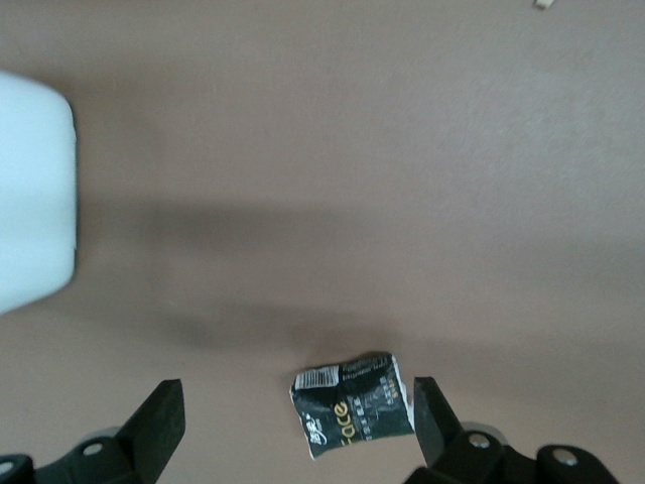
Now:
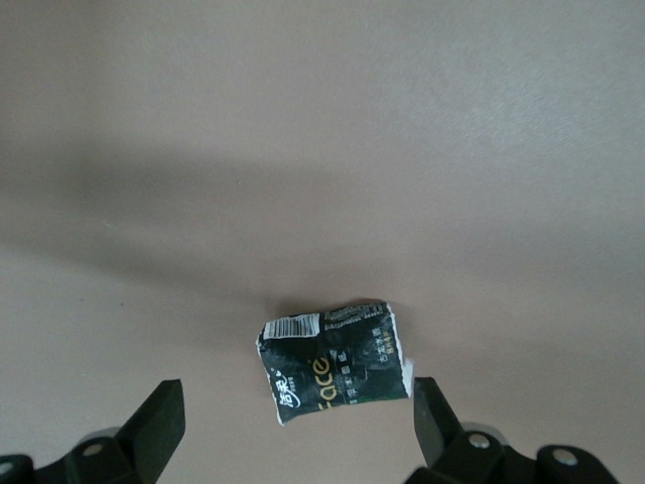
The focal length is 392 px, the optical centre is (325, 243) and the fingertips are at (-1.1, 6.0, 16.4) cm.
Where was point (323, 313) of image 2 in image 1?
[341, 365]
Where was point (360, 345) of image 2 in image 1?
[370, 391]
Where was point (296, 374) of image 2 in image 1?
[322, 417]
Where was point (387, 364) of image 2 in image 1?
[393, 406]
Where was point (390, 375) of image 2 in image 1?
[397, 415]
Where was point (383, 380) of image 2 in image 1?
[391, 419]
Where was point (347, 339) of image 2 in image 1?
[360, 387]
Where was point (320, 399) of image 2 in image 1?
[342, 437]
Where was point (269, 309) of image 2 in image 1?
[299, 364]
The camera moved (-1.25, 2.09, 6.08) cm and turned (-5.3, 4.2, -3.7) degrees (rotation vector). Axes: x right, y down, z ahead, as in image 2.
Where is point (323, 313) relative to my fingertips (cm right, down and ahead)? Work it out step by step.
In image 1: (341, 365)
Lens distortion: small
Without the rotation = (341, 365) rotated by (5.3, -4.2, 3.7) degrees = (306, 326)
Disparity in x = 306 - 323 = -17 px
Pixels from centre = 306 - 325 = -19 px
Depth = (focal length × move right - pixels from centre × move ahead) / disparity = (392 × (-1.25) - (-19) × 6.08) / (-17) = (-490 - (-115.52)) / (-17) = -374.48 / (-17) = 22.0 cm
Right of the camera = (x - centre x) × depth / focal length = (323 - 325) × 22.0 / 392 = -0.1 cm
Down from the camera = (y - centre y) × depth / focal length = (313 - 243) × 22.0 / 392 = 3.9 cm
From the fingertips = (right, down, depth) - fingertips = (-0.1, 3.9, 22.0) - (-1.1, 6.0, 16.4) = (1.0, -2.1, 5.6) cm
Would closing now pinch that exact spot? no
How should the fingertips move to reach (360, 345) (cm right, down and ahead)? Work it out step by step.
In image 1: (370, 391)
Lens distortion: small
Without the rotation = (370, 391) rotated by (5.3, -4.2, 3.7) degrees = (332, 352)
Disparity in x = 332 - 360 = -28 px
Pixels from centre = 332 - 325 = 7 px
Depth = (focal length × move right - pixels from centre × move ahead) / disparity = (392 × (-1.25) - 7 × 6.08) / (-28) = (-490 - 42.56) / (-28) = -532.56 / (-28) = 19.0 cm
Right of the camera = (x - centre x) × depth / focal length = (360 - 325) × 19.0 / 392 = 1.7 cm
Down from the camera = (y - centre y) × depth / focal length = (345 - 243) × 19.0 / 392 = 4.9 cm
From the fingertips = (right, down, depth) - fingertips = (1.7, 4.9, 19.0) - (-1.1, 6.0, 16.4) = (2.8, -1.1, 2.6) cm
Would closing now pinch that exact spot? no
